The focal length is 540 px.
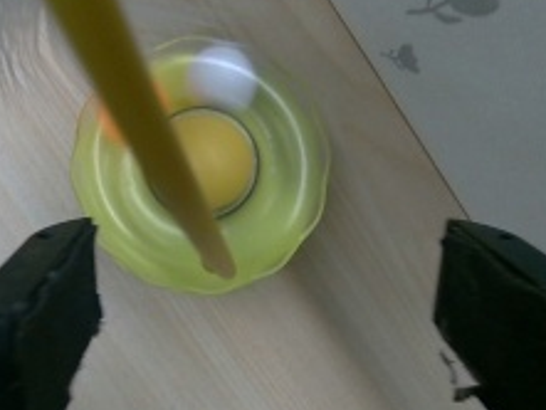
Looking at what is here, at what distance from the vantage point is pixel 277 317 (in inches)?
9.01

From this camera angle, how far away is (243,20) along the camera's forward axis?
0.765ft

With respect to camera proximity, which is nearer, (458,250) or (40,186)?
(458,250)

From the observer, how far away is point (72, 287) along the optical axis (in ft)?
0.277

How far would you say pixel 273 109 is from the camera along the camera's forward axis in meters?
0.176

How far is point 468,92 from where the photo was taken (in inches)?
7.57

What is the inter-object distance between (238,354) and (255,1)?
0.152 m

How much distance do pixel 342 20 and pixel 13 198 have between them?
0.160 m

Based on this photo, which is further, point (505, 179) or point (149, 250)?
point (505, 179)

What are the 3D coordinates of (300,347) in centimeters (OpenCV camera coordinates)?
(1.1, 6.1, 23.0)

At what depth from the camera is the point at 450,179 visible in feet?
0.780

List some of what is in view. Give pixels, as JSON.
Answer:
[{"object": "toy", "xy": [203, 171]}, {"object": "yellow stick", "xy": [122, 85]}]

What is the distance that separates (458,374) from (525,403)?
0.174 m

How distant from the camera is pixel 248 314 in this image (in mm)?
227

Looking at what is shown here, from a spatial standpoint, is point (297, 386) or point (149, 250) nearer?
point (149, 250)

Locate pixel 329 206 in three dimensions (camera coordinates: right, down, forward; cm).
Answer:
(2.4, 0.1, 23.6)

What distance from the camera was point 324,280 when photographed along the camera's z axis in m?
0.234

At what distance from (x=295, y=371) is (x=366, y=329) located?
36 millimetres
